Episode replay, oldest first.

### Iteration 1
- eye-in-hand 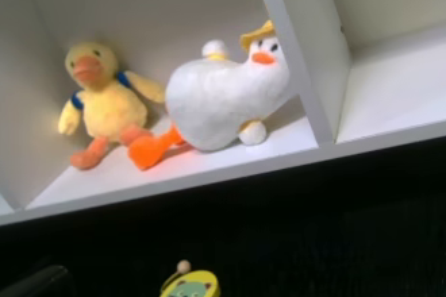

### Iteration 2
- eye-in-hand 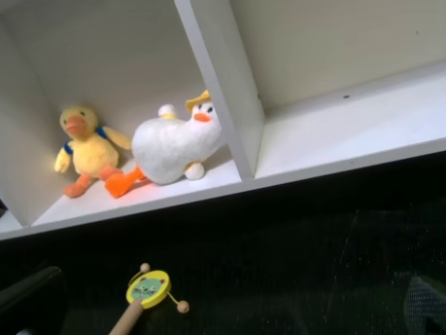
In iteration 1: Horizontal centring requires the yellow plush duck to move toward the right.
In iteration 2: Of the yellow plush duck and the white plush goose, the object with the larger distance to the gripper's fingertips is the yellow plush duck.
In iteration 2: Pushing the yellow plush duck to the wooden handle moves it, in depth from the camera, closer
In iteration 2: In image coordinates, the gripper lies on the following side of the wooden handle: right.
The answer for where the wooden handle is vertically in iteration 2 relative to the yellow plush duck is down.
